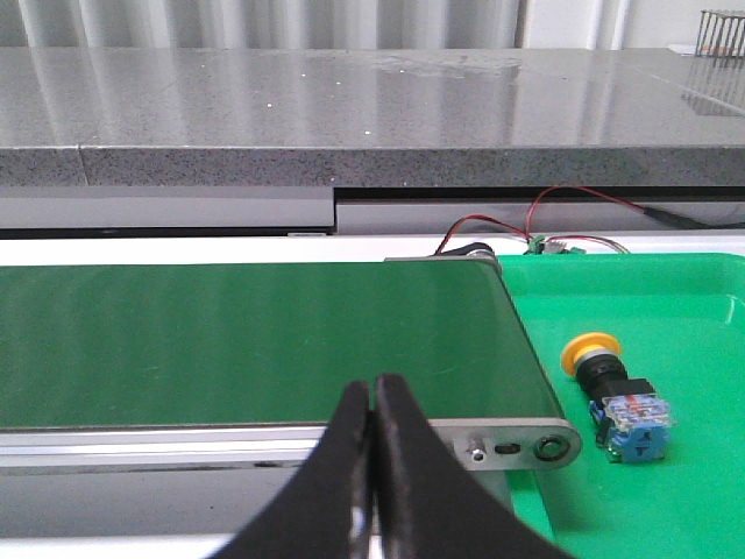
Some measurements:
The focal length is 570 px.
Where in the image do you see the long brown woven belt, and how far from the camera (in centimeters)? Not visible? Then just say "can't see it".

can't see it

is there a green tray here
Answer yes or no.

yes

Find the green conveyor belt. Give the pixel, then the depth in centimeters. Not visible? Then just say "can't see it".

(257, 338), 31.5cm

